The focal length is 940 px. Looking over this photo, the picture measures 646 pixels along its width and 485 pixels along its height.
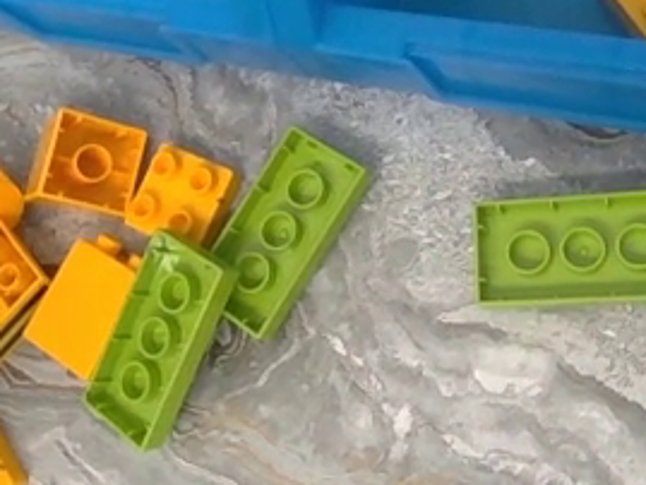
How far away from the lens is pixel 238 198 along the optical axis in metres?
0.330

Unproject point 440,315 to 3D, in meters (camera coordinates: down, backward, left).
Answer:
(0.022, -0.297, -0.037)

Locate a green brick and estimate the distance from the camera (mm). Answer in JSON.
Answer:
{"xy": [589, 246], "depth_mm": 275}

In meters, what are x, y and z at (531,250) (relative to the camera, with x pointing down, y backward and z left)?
(0.002, -0.281, -0.063)

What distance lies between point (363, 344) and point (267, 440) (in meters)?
0.043

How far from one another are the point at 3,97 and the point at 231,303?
0.457 feet

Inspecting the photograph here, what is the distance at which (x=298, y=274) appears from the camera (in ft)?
0.989

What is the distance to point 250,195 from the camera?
0.313 metres

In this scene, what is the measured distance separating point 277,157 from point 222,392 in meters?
0.079

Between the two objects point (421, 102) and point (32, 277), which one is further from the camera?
point (32, 277)

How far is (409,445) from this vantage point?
293mm

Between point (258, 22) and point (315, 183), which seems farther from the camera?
point (315, 183)

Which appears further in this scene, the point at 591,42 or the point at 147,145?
the point at 147,145

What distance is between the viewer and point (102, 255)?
0.326m

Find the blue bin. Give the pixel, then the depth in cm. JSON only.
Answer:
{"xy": [558, 68], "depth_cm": 24.1}

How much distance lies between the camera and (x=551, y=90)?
0.837 ft

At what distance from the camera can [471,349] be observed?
29.2 centimetres

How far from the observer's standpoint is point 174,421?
0.322 metres

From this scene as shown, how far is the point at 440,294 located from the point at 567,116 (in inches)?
2.72
